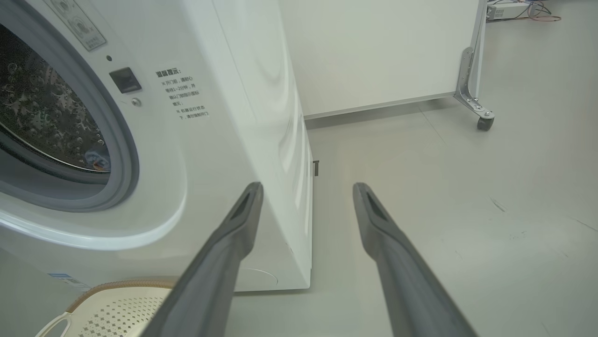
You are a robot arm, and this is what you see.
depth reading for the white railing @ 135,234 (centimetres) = No white railing in this image
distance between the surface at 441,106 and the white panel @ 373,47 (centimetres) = 41.0
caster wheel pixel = 483,122
